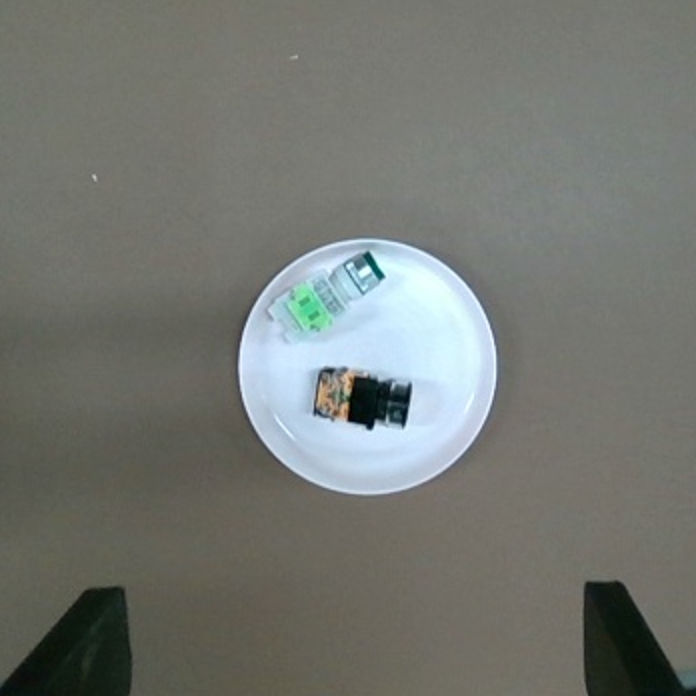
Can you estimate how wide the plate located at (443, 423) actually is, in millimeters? Somewhere near 186 millimeters.
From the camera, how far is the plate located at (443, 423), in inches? Around 22.4 inches.
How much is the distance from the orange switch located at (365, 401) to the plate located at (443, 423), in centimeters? About 6.4 centimeters, straight-line.
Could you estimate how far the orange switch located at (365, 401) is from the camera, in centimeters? Roughly 54.4 centimeters.
